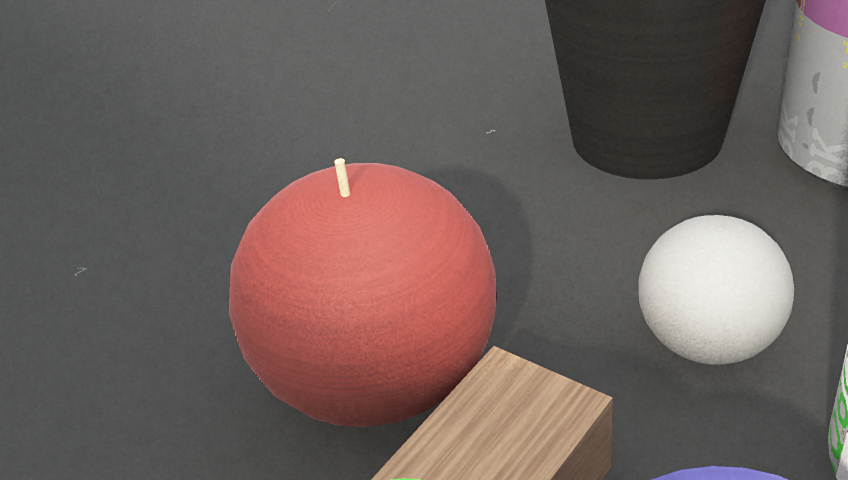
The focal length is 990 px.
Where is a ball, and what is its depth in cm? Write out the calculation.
Location: (716, 289)
Endpoints: (638, 290), (793, 290)
Size in pixels = 793 - 638 = 155 px
Actual size: about 4.1 cm
Depth = focal length * actual size / size in pixels = 990 * 4.1 / 155 = 26.2 cm
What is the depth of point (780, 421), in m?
0.27
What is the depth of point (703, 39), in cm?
32.2
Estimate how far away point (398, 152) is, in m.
0.40
